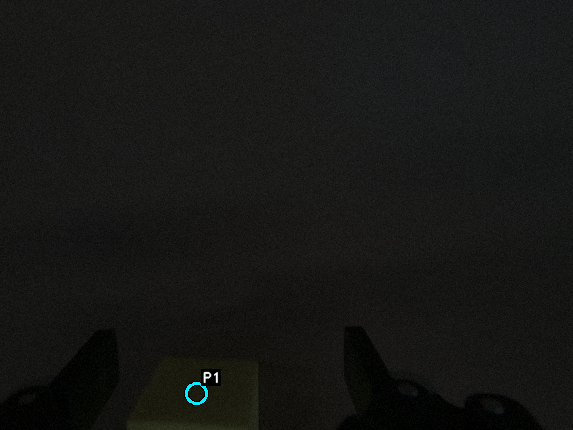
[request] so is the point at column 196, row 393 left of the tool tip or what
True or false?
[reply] True
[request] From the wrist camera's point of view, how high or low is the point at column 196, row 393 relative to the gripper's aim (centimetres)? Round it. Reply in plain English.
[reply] 5 cm down in the tool frame.
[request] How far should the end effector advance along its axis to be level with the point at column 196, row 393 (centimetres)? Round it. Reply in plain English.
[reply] 3 cm.
